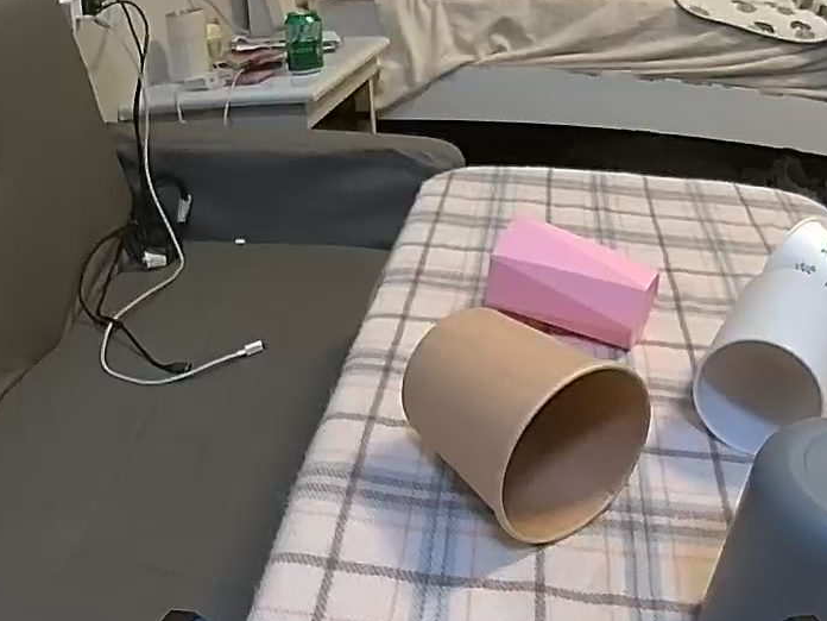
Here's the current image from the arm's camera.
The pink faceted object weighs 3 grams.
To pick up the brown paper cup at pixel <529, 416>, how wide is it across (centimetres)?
7.7
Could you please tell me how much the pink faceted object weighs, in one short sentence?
The pink faceted object weighs 3 grams.
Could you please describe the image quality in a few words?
Slightly soft and grainy, but clear
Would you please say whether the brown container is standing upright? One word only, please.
No
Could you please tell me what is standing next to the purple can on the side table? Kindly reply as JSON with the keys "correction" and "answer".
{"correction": "The can on the side table is green, not purple.", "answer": "Some papers and other small items are beside it."}
